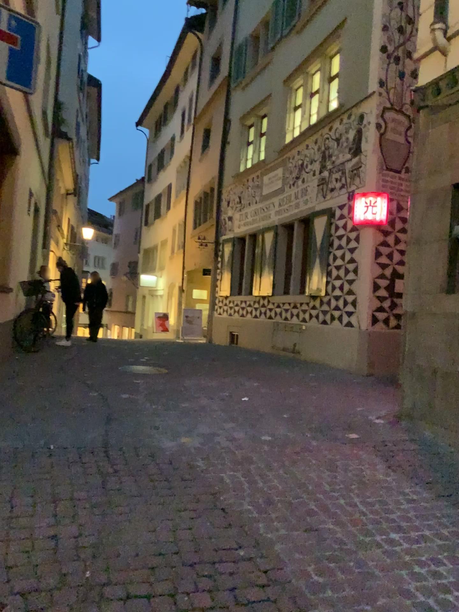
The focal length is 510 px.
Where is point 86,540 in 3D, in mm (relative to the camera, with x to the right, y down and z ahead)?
(-688, 1164, 2447)

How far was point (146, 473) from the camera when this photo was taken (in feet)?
11.0

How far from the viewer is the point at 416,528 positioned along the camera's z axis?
2965 millimetres

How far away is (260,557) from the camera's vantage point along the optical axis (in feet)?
8.27

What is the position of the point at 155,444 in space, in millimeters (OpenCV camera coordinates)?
(-567, 1127, 3928)

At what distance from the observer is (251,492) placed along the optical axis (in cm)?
326

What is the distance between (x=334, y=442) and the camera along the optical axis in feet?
14.8

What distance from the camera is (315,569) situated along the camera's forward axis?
8.13 ft

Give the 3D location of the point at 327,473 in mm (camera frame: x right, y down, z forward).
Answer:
(725, 1276, 3715)

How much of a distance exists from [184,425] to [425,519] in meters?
2.18

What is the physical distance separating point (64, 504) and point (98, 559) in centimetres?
57

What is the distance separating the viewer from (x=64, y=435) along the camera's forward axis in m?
3.87

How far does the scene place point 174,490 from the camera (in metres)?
3.17

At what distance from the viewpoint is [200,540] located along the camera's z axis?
8.54 ft
